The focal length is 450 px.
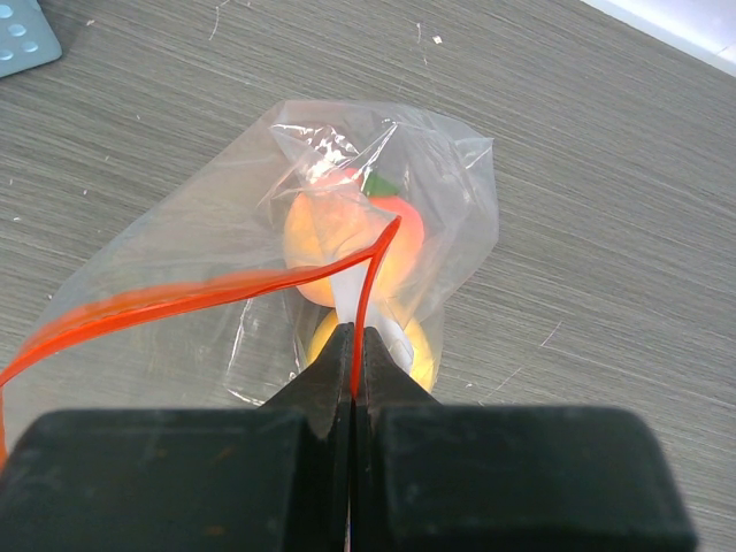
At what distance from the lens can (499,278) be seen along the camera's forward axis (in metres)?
0.35

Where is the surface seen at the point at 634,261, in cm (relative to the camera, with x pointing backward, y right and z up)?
(-38.6, 23.4, 1.7)

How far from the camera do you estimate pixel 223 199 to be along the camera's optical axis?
33.2cm

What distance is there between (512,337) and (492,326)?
0.73 inches

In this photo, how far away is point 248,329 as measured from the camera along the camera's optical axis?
1.082ft

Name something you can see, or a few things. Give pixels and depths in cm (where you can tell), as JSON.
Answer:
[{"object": "yellow fruit", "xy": [422, 353]}, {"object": "peach", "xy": [335, 242]}, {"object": "bag", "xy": [219, 288], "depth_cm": 34.6}]

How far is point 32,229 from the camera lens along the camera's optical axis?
0.28 metres

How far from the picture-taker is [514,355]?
346 millimetres

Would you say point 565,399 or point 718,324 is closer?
point 565,399

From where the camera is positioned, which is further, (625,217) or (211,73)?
(625,217)

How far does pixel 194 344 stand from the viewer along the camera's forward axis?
319 millimetres

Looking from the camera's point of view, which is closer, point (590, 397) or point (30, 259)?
point (30, 259)

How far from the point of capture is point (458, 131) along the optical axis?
36.5 cm

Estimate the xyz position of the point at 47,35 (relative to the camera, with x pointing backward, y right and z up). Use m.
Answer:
(-0.277, -0.195, 0.153)

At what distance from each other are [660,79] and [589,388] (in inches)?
11.92

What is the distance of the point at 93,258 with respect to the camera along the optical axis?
11.38 inches

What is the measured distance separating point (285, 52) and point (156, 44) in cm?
9.2

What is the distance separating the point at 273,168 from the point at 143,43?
0.12 meters
